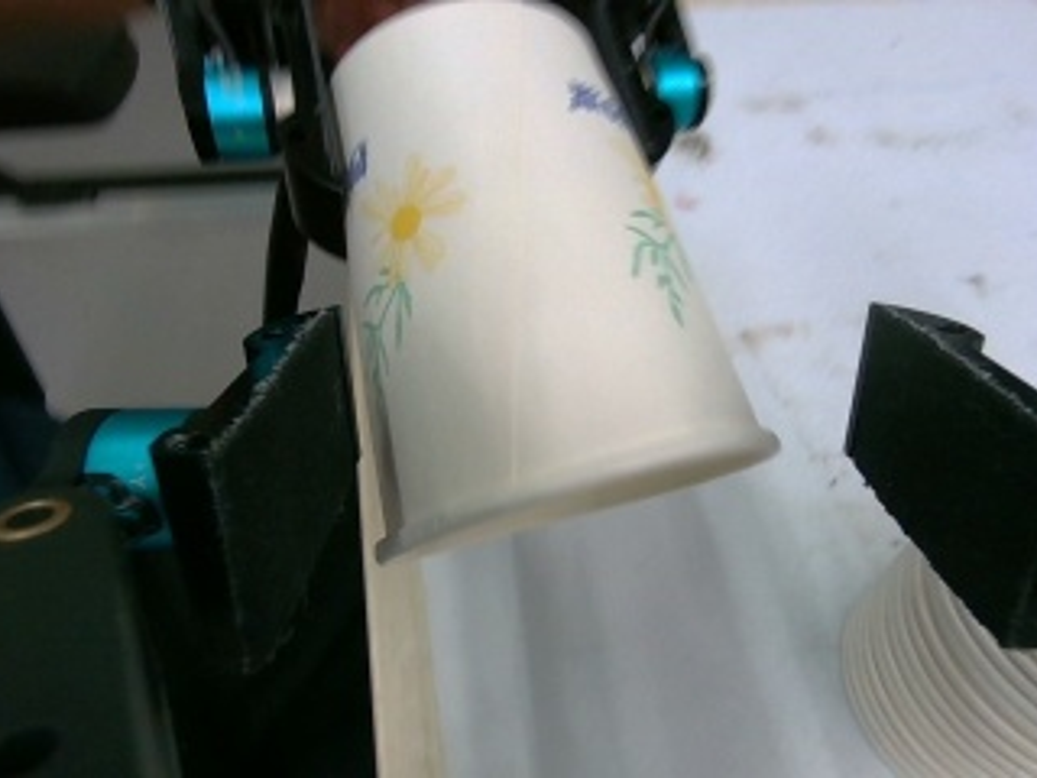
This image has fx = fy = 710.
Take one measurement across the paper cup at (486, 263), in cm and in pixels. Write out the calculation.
Real span ≈ 5.0 cm
Opposite edges: (350, 299), (666, 216)
Span in pixels = sqrt((666 - 350)^2 + (299 - 216)^2) = 327 px
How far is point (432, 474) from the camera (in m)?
0.092
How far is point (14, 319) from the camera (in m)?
1.135
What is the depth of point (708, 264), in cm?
31.7
